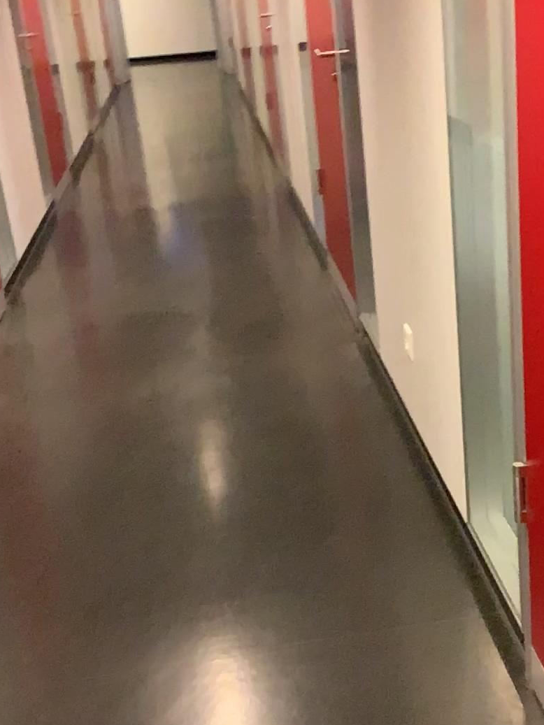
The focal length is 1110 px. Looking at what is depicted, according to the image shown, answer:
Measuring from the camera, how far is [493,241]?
2232mm

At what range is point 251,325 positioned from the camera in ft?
15.2

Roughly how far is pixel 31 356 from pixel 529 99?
3.17 m

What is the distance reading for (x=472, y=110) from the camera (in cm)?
225

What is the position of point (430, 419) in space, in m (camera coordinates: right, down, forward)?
(0.40, 0.15, 2.81)

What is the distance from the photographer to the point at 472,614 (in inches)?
97.6

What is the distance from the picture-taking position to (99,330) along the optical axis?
4.78m

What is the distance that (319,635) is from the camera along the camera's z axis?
8.11ft

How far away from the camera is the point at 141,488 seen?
3294mm

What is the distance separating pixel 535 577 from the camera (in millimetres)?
2042

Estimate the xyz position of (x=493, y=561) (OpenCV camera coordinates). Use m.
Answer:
(0.50, 0.45, 2.50)

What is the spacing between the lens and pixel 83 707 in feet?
7.62

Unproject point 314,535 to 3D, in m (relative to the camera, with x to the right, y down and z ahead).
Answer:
(0.11, 0.45, 2.90)
